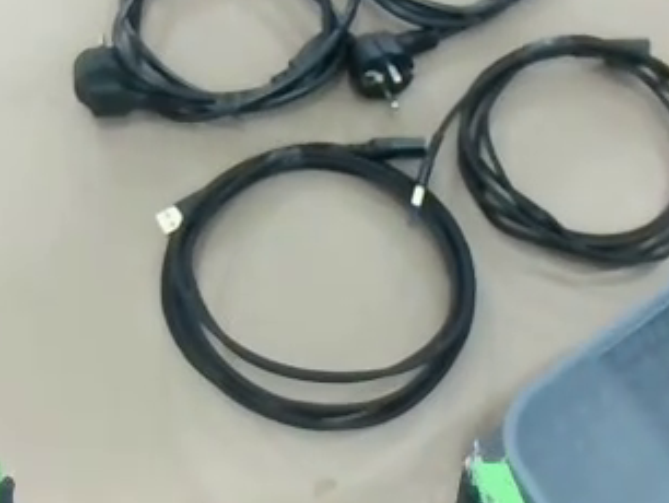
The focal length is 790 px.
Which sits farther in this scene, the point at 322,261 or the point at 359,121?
the point at 359,121

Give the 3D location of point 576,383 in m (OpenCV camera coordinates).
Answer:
(0.134, 0.074, 0.426)

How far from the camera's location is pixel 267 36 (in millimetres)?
497

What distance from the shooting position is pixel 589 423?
419mm

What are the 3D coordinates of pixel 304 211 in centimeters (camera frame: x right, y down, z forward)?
(-1.7, -2.3, 45.7)

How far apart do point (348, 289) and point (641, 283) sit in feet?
0.579

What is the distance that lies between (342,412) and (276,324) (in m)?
0.061

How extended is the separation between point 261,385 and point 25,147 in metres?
0.207

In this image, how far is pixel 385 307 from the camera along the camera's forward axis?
44.0 cm

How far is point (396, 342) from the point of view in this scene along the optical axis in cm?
43.4

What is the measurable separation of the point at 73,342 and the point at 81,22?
8.45 inches

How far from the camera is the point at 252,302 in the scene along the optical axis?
43.7 cm

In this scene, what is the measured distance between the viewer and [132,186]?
457mm

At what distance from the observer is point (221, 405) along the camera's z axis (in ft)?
1.366

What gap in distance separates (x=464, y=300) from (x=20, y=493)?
0.263 metres

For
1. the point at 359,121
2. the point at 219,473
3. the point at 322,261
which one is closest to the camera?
the point at 219,473

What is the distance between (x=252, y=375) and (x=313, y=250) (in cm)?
7.9

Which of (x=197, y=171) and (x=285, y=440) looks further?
(x=197, y=171)

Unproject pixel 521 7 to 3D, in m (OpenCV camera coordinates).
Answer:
(0.127, -0.167, 0.518)

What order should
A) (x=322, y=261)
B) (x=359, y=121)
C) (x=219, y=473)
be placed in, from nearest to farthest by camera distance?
(x=219, y=473) < (x=322, y=261) < (x=359, y=121)

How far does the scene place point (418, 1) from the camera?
493mm

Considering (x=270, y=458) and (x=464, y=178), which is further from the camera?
(x=464, y=178)

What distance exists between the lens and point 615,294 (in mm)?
451
